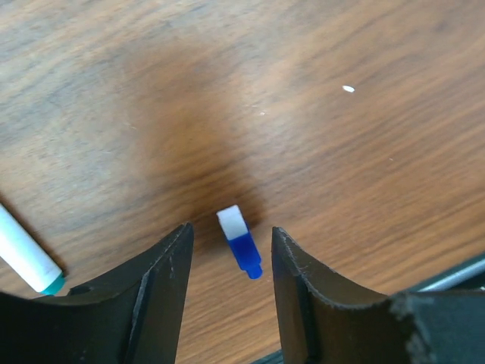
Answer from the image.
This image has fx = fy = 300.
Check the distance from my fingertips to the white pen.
98 mm
